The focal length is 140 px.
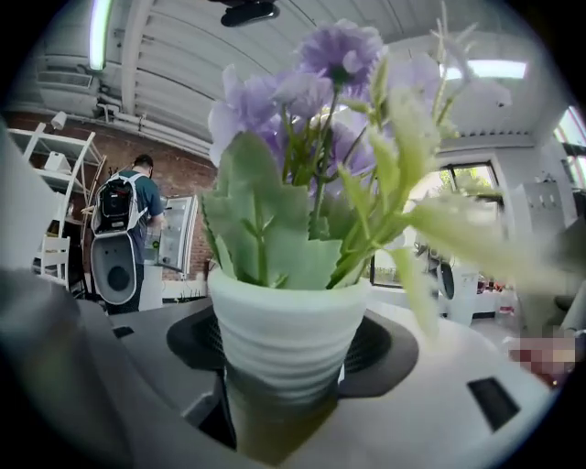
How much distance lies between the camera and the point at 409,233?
199.5 centimetres

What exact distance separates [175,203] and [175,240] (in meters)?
0.402

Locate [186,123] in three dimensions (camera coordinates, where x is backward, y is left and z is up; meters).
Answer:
(-1.627, 1.751, 1.784)

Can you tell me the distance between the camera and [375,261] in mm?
2313

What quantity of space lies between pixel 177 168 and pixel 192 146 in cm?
44.1

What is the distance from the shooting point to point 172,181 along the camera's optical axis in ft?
5.724

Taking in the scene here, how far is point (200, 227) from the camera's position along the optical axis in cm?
209.9

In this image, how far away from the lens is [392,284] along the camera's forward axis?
2072mm

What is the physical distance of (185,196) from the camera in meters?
1.240

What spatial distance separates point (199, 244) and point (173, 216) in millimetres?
986

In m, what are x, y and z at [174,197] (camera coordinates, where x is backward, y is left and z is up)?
(-1.260, 1.307, 0.364)

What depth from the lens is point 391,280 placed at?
2.106m

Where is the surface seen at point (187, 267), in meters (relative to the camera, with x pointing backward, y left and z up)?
(-1.152, 1.023, -0.366)

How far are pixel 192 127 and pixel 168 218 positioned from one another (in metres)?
1.756

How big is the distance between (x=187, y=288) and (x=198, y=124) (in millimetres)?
2721

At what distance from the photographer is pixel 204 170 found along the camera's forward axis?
84.77 inches

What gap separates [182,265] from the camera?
113.1cm
